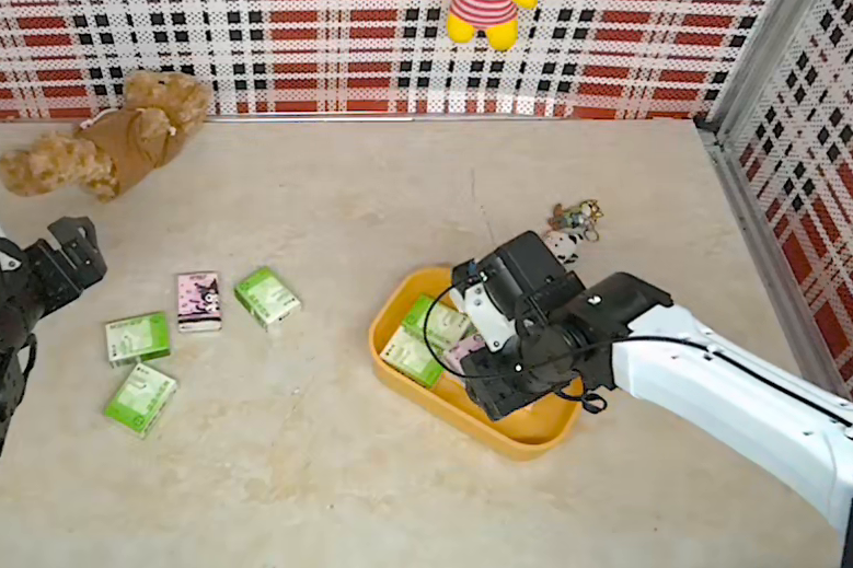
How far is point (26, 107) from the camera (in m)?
1.273
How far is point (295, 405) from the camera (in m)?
0.947
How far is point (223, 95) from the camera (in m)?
1.273
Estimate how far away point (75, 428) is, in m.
0.933
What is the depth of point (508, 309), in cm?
70.4
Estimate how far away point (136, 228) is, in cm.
112.0
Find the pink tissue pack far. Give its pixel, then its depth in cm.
(198, 296), 101.2 cm
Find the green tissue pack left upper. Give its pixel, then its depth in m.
(140, 337), 0.973 m
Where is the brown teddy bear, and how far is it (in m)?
(158, 113), 1.069 m
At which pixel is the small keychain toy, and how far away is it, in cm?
(586, 215), 110.5 cm
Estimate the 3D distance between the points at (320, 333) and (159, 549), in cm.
31.1
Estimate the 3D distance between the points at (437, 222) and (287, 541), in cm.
47.0
